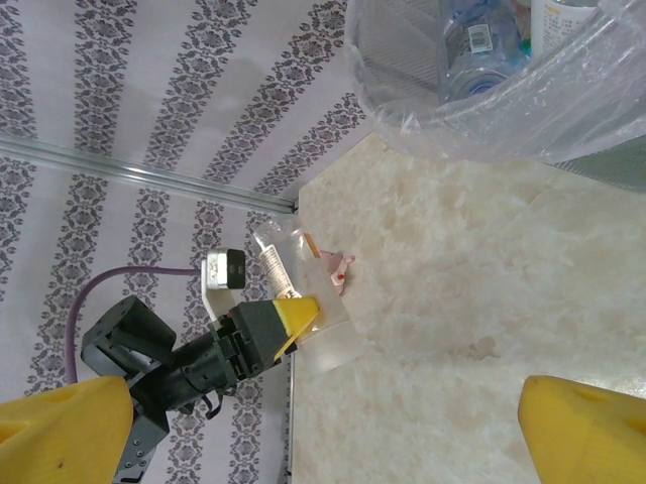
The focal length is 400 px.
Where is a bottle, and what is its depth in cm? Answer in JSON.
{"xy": [480, 52], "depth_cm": 22.8}
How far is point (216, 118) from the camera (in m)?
0.748
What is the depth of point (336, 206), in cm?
85.7
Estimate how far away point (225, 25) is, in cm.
54.9
